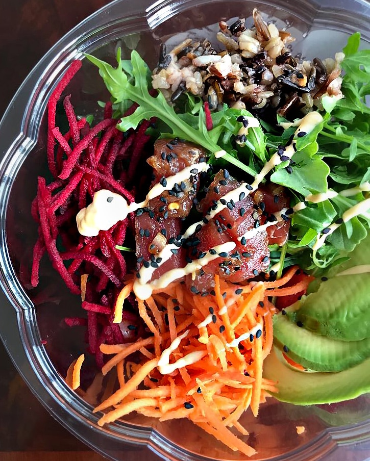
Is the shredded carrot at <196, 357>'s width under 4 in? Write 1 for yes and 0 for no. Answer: 1
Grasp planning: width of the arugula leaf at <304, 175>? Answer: Approximately 0.9 in
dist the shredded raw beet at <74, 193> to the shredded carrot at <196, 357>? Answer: Approximately 3.1 in
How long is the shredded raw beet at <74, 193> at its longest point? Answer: Approximately 4.6 in
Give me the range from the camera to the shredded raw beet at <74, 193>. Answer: Approximately 9.6 in
